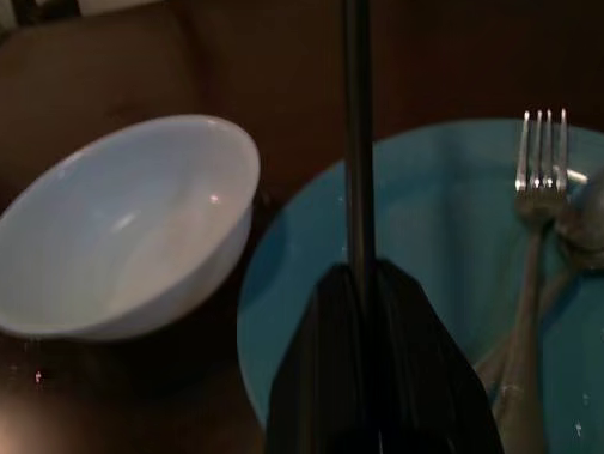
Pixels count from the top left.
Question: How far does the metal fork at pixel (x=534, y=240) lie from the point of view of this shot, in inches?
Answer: Looks like 7.8 in.

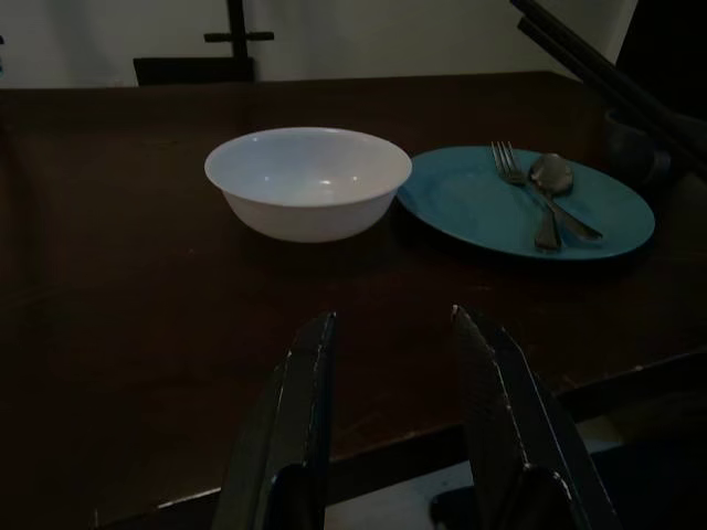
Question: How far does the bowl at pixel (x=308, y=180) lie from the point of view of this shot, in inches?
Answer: Looks like 15.0 in.

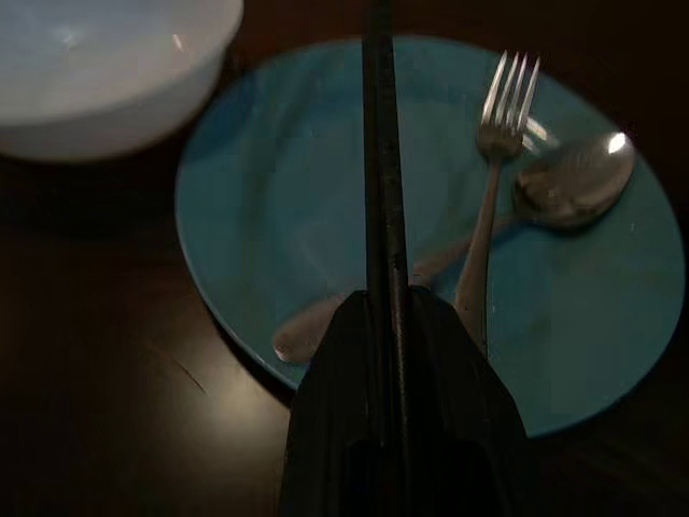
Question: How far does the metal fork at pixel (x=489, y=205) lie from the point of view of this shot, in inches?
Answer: Looks like 7.4 in.

